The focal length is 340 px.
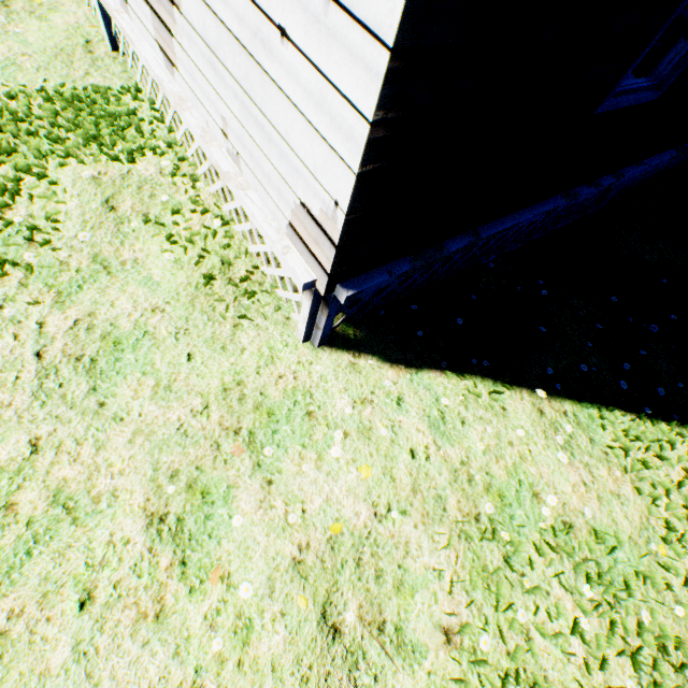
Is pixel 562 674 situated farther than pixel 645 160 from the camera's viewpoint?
No

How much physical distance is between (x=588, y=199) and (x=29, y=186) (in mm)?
6541

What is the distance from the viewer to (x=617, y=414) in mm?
3438

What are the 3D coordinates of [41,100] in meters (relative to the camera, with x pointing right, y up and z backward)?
(-3.38, 2.72, -3.84)

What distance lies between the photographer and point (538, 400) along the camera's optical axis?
3324 mm

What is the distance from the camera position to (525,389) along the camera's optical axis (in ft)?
11.0

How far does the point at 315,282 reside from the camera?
2.36m

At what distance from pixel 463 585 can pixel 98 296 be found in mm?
3666

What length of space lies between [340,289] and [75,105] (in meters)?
4.05

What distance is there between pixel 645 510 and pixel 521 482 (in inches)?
47.9

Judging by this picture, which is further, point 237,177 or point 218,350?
point 218,350

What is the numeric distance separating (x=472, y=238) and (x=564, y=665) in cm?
309

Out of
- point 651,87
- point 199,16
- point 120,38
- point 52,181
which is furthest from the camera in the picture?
point 120,38

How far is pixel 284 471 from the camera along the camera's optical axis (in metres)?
2.52

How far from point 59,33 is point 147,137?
237 centimetres

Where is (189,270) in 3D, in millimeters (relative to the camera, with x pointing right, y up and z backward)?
(-1467, 700, -3271)

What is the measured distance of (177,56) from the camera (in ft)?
8.97

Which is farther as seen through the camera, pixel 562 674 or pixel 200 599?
pixel 562 674

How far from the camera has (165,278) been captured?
317 centimetres

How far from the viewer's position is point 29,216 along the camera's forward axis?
10.3 feet

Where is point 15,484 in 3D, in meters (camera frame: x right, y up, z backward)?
(-2.15, -0.92, -2.25)

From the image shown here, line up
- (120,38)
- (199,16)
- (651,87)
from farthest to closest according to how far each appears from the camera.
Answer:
(120,38) > (651,87) > (199,16)

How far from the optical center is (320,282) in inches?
90.7
